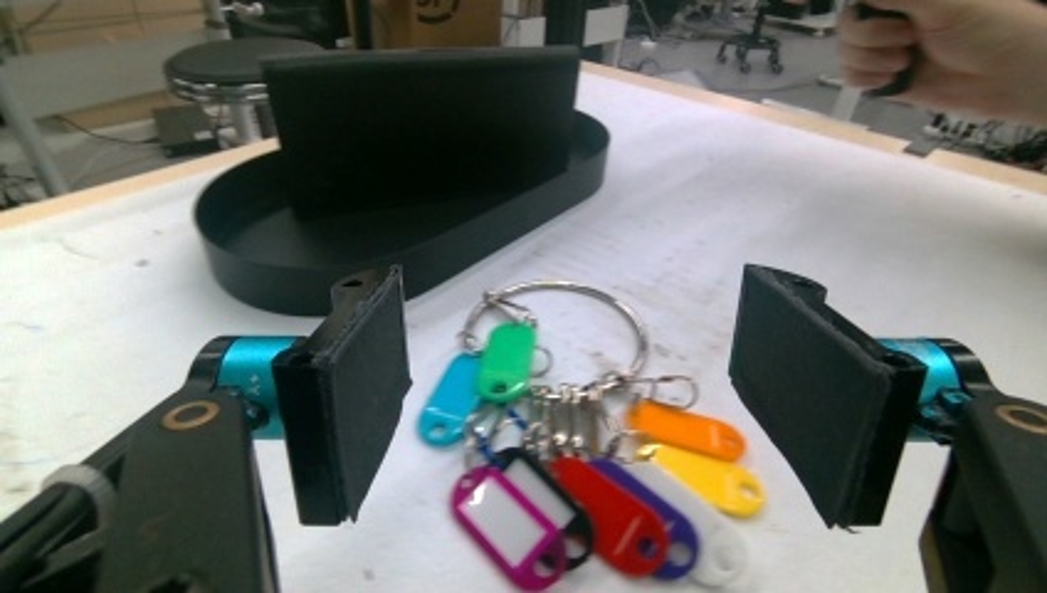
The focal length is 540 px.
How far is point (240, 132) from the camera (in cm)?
184.2
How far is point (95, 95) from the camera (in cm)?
146.9
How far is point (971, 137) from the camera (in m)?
2.40
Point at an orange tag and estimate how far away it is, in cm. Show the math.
Position in the image: (675, 426)
Endpoints: (628, 414), (744, 447)
Span in the image = sqrt((744 - 628)**2 + (447 - 414)**2) = 121 px
Physical span ~ 4.7 cm
Distance from the camera = focal length * physical span / span in the image = 540 * 4.7 / 121 = 21.0 cm
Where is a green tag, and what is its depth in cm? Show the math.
Position in the image: (507, 357)
Endpoints: (483, 358), (529, 366)
Span in the image = sqrt((529 - 483)**2 + (366 - 358)**2) = 47 px
Physical span ~ 2.0 cm
Distance from the camera = focal length * physical span / span in the image = 540 * 2.0 / 47 = 23.0 cm
